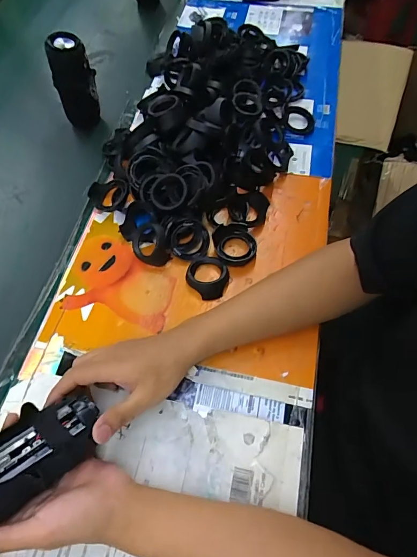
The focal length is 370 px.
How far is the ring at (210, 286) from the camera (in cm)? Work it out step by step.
Edges: (206, 256), (206, 301)
True span ≈ 6.5 cm
Span in pixels = 301 - 256 = 45 px
Depth = focal length · true span / span in pixels = 370 · 6.5 / 45 = 53.4 cm
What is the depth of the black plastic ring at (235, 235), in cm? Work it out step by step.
Edges: (213, 245), (256, 245)
True span ≈ 6.4 cm
Span in pixels = 256 - 213 = 43 px
Depth = focal length · true span / span in pixels = 370 · 6.4 / 43 = 55.1 cm
